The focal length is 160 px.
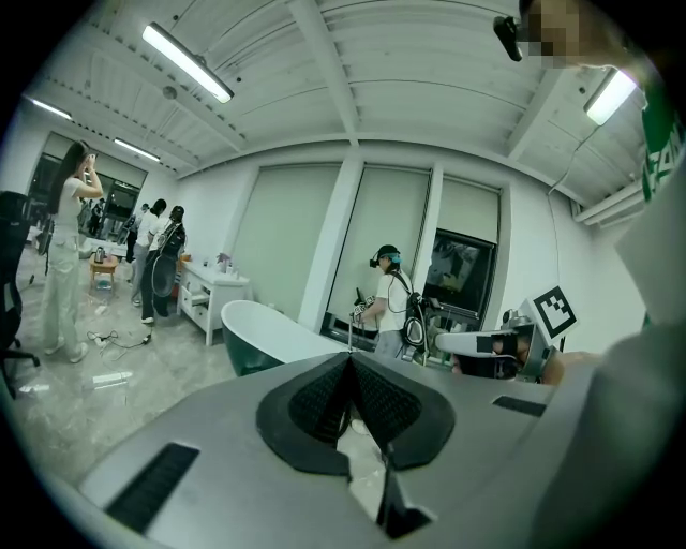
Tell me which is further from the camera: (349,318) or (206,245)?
(206,245)

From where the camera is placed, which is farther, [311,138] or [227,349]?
[311,138]

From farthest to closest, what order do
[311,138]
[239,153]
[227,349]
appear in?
1. [239,153]
2. [311,138]
3. [227,349]

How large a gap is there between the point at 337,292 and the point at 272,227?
1249mm

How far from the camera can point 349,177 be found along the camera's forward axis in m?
1.637

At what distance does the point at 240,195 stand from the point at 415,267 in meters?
2.594

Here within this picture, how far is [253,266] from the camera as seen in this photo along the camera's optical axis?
6.750 feet

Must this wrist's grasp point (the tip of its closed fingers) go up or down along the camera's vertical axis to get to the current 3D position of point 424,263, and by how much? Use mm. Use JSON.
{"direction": "up", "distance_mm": 154}

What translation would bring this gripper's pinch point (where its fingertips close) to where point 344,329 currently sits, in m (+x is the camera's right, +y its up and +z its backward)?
(-0.024, -0.560, -1.634)

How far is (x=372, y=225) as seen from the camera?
5.585 ft

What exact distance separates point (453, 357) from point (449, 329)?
1.621m

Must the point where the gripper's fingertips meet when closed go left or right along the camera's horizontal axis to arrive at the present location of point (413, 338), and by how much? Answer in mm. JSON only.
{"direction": "right", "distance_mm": 455}

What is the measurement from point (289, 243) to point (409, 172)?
167.8cm

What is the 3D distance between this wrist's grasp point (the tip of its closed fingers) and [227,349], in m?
1.388

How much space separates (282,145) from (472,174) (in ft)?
7.844

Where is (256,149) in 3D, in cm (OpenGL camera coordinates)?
(-135.1, 189.6, -191.0)

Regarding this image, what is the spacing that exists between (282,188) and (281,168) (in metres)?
0.396

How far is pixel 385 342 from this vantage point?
1.109m

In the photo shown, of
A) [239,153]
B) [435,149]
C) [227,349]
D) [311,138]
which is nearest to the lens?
[227,349]

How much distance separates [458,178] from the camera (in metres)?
1.436

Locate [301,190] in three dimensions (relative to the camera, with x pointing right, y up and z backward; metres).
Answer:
(-0.593, 1.130, -1.989)

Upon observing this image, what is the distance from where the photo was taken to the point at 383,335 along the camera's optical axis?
113.1cm

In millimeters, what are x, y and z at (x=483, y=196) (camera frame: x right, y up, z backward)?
(1524, 863, -1369)

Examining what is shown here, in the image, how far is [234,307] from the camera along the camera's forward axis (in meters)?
1.263

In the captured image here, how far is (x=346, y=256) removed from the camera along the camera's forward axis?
175.6 cm

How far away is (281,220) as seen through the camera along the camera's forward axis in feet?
6.617

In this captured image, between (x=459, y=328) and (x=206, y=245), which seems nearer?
(x=459, y=328)
